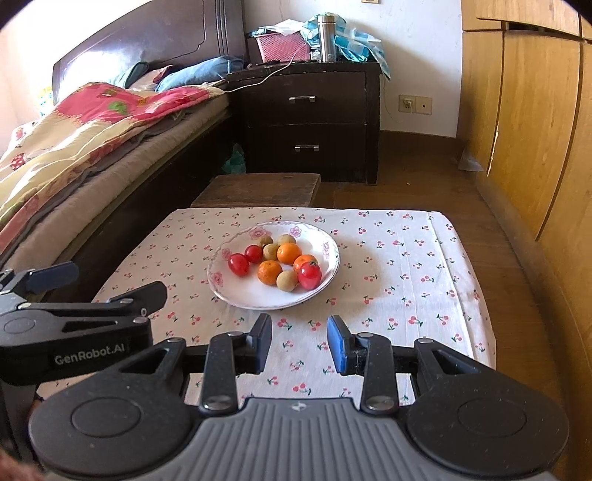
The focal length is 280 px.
How far does point 525,184 lie from the point of view of this shot (centimetres)?
=> 61.0
what is distance of point 113,77 to the camera
[centimetres]
=> 105.0
Find the depth of point 137,211. [centimetres]
=> 53.3
Please report the distance between the lens and point 429,142. [centimetres]
=> 122.1
What's nearer the camera in this picture, point 84,362 or point 208,96?
=> point 84,362
Point 525,184 is how far from point 429,142 (centimetres)?
=> 71.6
Please determine how far apart point 208,96 and point 84,362 are. [centimetres]
=> 90.5
